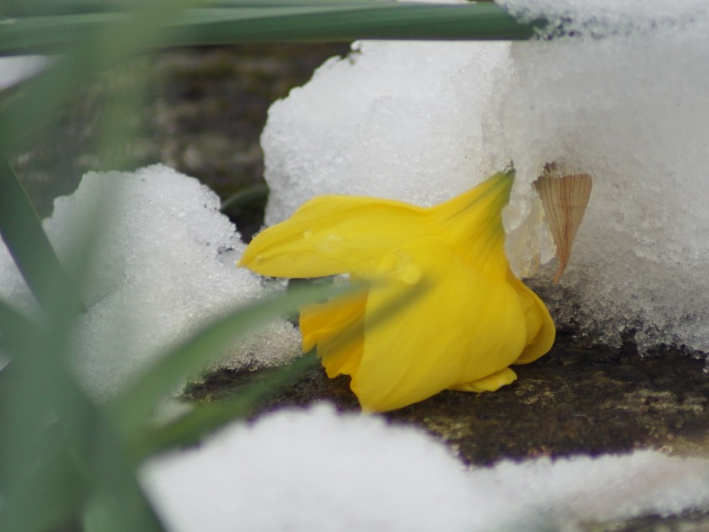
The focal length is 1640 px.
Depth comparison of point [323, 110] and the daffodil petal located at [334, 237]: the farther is point [323, 110].
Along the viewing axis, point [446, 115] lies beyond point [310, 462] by 12 cm.
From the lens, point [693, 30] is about 30 cm away.
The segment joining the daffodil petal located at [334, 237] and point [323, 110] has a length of 11 cm.
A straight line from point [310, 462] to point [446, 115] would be 14 cm long.
